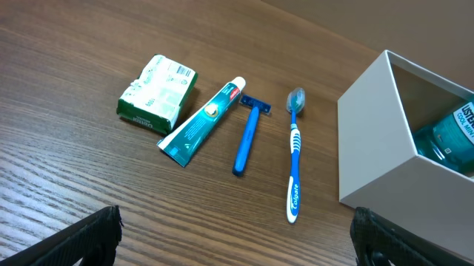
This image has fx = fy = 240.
If the blue razor at column 259, row 106 stays put and the mouthwash bottle at column 443, row 140 is nudged sideways toward it, is the mouthwash bottle at column 443, row 140 nudged right or left?
=> left
If the frame were rotated by two half-turns, where would the mouthwash bottle at column 443, row 140 sit relative to the blue razor at column 259, row 106, left or right?
=> right
